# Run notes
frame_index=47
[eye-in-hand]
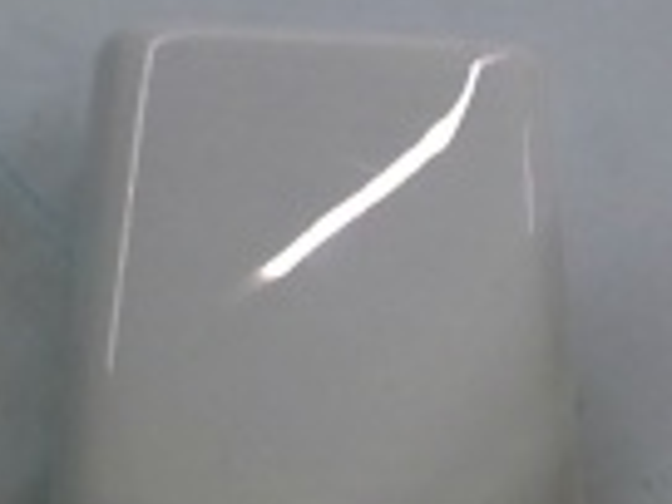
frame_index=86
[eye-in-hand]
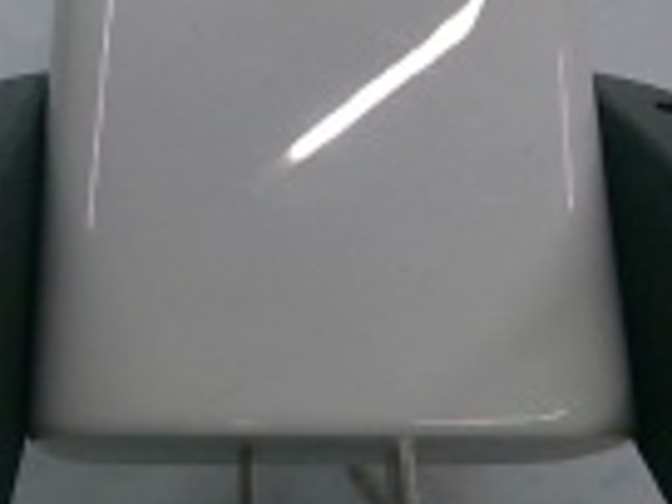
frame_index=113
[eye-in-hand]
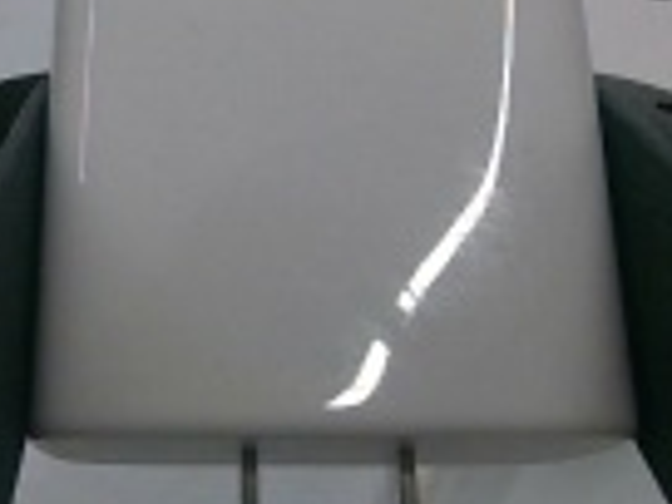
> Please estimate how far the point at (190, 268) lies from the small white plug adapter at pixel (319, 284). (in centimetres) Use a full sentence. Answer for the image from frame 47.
A string stretched from the point at (190, 268) to the small white plug adapter at pixel (319, 284) would measure 1.2 cm.
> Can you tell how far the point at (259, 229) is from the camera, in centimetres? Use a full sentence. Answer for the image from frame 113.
Measured from the camera, the point at (259, 229) is 8.5 cm away.
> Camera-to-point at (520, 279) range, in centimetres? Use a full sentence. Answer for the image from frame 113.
From the look of it, the point at (520, 279) is 8.5 cm from the camera.
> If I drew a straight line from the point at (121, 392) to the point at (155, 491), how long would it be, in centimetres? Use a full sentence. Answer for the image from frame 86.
In the real scene, the point at (121, 392) and the point at (155, 491) are separated by 4.0 cm, point to point.
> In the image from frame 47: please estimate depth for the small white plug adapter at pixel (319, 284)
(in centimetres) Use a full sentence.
The depth at the small white plug adapter at pixel (319, 284) is 9.9 cm.
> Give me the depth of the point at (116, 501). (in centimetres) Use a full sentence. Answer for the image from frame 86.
Relative to the camera, the point at (116, 501) sits at a depth of 12.3 cm.
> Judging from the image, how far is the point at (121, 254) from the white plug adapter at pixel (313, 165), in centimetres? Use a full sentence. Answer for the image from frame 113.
The direct distance between the point at (121, 254) and the white plug adapter at pixel (313, 165) works out to 1.7 cm.
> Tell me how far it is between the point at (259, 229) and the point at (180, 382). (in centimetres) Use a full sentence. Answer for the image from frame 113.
The straight-line distance between the point at (259, 229) and the point at (180, 382) is 1.4 cm.
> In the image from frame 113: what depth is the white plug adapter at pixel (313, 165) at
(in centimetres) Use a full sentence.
Along the camera's viewing axis, the white plug adapter at pixel (313, 165) is 8.5 cm out.
